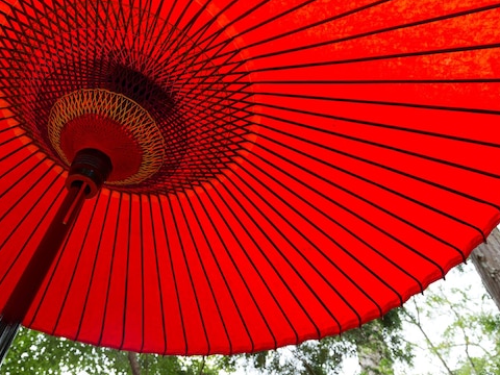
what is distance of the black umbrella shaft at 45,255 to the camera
Roughly 140.3 cm from the viewpoint.
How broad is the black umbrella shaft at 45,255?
About 4.1 cm across.
